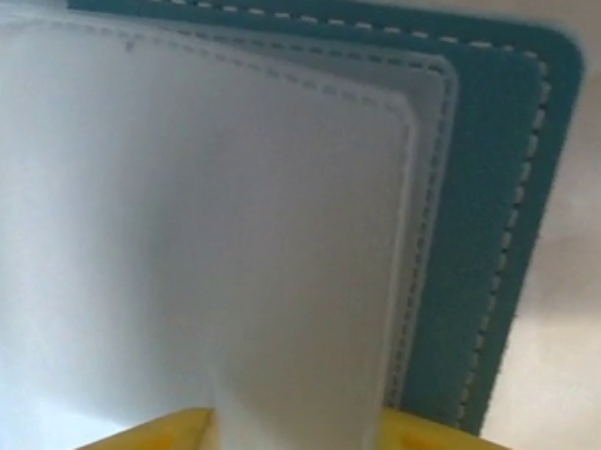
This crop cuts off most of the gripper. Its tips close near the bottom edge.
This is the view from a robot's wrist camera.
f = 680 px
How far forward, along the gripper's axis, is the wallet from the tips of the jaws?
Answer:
0.9 centimeters
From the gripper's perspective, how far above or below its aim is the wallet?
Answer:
up: 3.2 centimeters
